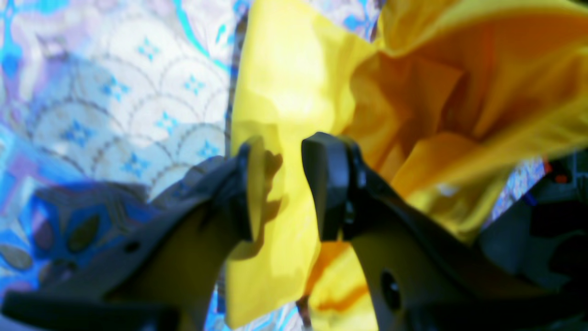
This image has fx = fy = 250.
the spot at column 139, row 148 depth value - 13.4 centimeters
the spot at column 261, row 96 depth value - 15.9 centimeters
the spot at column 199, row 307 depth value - 7.7 centimeters
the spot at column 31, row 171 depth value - 11.3 centimeters
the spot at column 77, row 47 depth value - 12.2 centimeters
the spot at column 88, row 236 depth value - 12.2 centimeters
